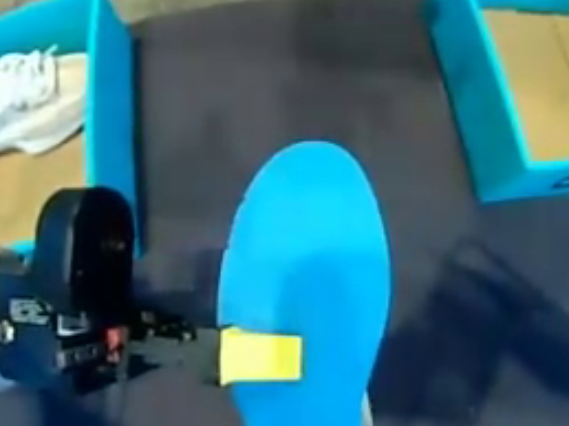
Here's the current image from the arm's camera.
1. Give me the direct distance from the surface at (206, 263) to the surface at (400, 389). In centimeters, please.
26.6
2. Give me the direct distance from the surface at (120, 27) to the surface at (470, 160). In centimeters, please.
47.1
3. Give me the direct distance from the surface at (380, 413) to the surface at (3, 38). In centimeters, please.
65.1
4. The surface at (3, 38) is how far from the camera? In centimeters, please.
48.2
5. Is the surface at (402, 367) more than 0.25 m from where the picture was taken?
yes
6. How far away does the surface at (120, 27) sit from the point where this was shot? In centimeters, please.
53.7
